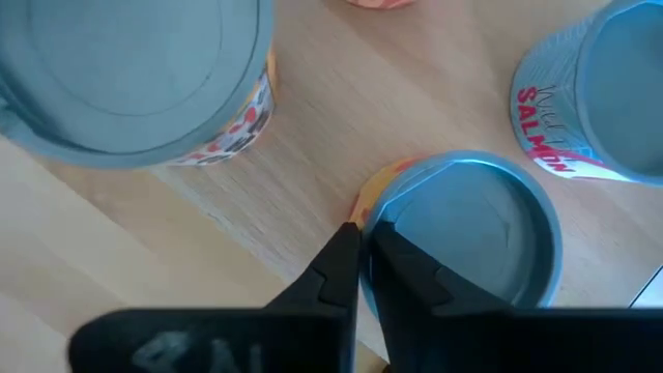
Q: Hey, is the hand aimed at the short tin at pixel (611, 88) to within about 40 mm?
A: No
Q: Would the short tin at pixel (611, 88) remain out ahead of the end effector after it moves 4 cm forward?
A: No
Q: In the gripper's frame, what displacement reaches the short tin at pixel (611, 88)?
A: 83 mm right, then 47 mm up, then 20 mm forward
